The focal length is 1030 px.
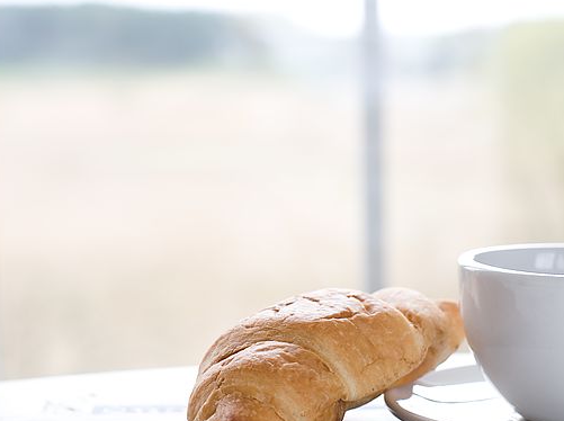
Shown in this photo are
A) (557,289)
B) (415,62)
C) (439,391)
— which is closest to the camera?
(557,289)

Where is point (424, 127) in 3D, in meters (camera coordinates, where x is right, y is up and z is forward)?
(0.31, 0.18, 2.21)

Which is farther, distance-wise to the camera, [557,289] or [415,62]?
[415,62]

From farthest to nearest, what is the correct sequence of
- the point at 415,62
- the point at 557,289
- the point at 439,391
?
the point at 415,62 > the point at 439,391 > the point at 557,289

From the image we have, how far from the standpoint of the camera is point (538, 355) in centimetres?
53

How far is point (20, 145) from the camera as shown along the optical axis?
2278 mm

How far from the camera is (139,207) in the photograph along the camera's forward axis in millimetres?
2310

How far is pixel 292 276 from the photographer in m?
2.30

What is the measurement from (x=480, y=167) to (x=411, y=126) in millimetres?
182

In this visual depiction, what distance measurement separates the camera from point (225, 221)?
2.31 meters

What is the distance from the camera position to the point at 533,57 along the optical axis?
2.19 metres

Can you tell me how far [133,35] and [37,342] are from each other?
27.6 inches

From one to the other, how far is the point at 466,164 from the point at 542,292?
1.75 metres

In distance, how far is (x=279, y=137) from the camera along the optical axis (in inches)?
89.0

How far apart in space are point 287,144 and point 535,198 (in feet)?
1.83

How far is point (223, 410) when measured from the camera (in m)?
0.53

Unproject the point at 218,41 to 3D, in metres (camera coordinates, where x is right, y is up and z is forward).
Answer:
(-0.13, 0.36, 2.20)

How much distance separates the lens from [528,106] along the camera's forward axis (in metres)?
2.22

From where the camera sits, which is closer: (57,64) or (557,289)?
(557,289)

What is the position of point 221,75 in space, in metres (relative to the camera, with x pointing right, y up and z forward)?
(-0.13, 0.29, 2.22)

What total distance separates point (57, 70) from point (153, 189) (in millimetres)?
327

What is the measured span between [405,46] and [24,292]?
0.98 metres

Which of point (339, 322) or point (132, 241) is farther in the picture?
point (132, 241)
